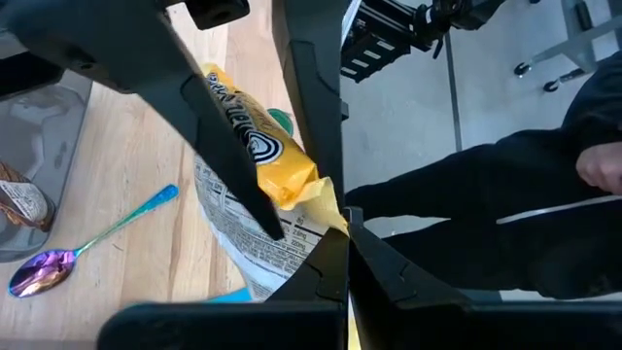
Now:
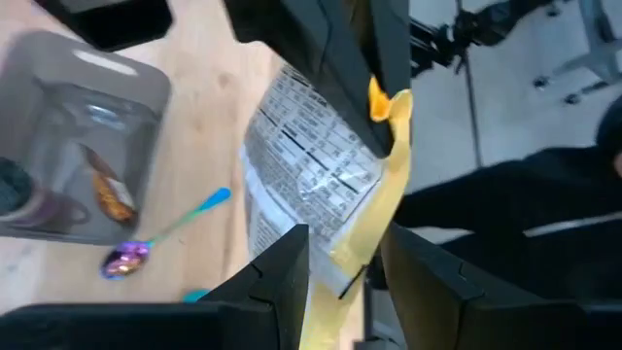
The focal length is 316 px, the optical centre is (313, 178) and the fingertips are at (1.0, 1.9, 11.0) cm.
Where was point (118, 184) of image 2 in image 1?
[19, 186]
